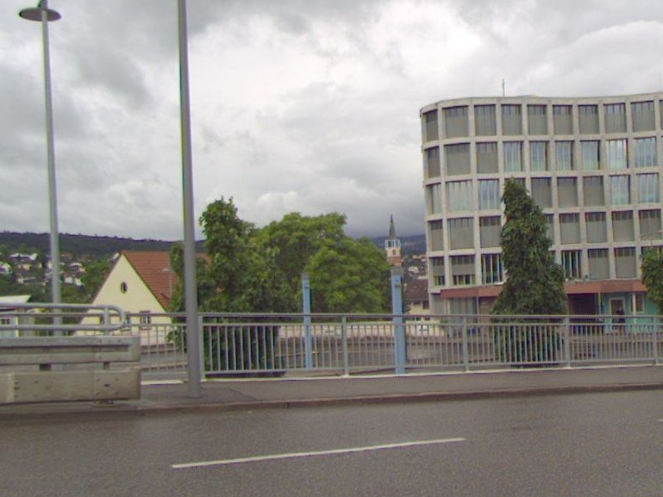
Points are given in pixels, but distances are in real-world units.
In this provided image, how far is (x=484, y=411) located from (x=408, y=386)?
201 cm

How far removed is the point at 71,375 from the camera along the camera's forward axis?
33.6ft

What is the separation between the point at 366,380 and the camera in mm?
12655

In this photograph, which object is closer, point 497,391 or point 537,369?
point 497,391

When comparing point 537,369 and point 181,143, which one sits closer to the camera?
point 181,143

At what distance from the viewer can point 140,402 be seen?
10.4m

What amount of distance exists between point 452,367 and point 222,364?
13.6ft

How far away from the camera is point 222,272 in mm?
14519

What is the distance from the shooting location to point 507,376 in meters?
13.6

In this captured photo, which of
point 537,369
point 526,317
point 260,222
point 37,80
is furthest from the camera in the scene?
point 260,222

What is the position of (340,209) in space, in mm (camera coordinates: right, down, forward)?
(788, -2633, 61301)

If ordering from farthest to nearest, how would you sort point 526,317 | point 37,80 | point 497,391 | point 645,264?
point 645,264
point 526,317
point 37,80
point 497,391

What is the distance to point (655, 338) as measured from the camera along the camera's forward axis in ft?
58.0

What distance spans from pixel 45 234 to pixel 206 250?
2577mm

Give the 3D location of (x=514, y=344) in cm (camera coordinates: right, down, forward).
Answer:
(378, 192, 1720)

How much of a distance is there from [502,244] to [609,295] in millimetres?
38109

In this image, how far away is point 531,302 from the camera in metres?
17.3

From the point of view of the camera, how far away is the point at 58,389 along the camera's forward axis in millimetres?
10180

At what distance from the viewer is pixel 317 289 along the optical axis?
61528 mm

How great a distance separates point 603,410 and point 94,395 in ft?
20.6

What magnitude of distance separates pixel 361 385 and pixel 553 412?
3050 millimetres

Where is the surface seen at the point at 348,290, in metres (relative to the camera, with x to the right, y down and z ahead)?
(1.25, 2.75, 57.01)

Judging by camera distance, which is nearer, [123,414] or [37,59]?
[123,414]
